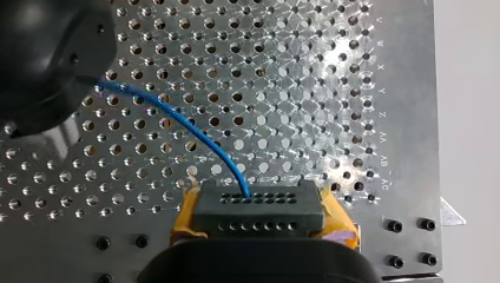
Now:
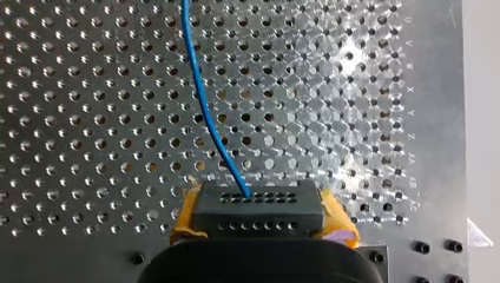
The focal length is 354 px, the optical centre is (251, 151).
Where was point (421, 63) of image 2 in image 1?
[392, 39]
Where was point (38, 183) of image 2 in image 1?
[0, 167]
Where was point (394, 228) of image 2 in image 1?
[366, 206]
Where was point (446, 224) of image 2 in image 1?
[418, 202]
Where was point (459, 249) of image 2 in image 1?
[431, 227]
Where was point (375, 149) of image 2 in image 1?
[345, 128]
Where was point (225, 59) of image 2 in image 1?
[191, 37]
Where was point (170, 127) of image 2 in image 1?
[135, 108]
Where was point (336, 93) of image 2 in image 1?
[306, 71]
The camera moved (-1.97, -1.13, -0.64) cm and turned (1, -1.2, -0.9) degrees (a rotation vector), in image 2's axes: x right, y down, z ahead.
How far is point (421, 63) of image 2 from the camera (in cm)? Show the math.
Match in image 1: (392, 39)
Lens distortion: small
With the camera's turn undone = (392, 39) rotated by (-1, 1.2, 0.9) degrees = (402, 47)
Disparity in x = 402 - 421 = -19 px
Pixels from centre = 402 - 251 = 151 px
Depth = (focal length × move right - pixels from centre × move ahead) / disparity = (354 × (-1.97) - 151 × (-0.64)) / (-19) = (-697.38 - (-96.64)) / (-19) = -600.74 / (-19) = 31.6 cm
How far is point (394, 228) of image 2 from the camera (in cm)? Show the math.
Match in image 1: (366, 206)
Lens distortion: small
With the camera's turn undone = (366, 206) rotated by (-1, 1.2, 0.9) degrees = (374, 215)
Disparity in x = 374 - 394 = -20 px
Pixels from centre = 374 - 251 = 123 px
Depth = (focal length × move right - pixels from centre × move ahead) / disparity = (354 × (-1.97) - 123 × (-0.64)) / (-20) = (-697.38 - (-78.72)) / (-20) = -618.66 / (-20) = 30.9 cm
